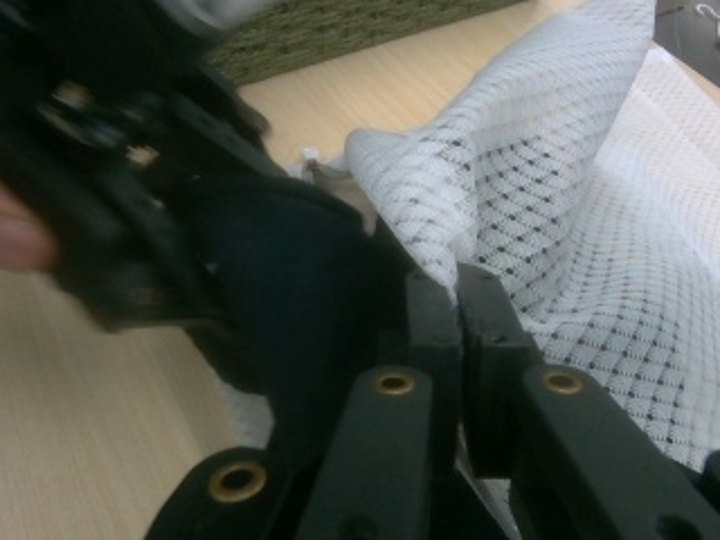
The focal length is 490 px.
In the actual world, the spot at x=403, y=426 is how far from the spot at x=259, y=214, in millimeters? approx 87 mm
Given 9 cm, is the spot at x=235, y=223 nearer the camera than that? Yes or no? No
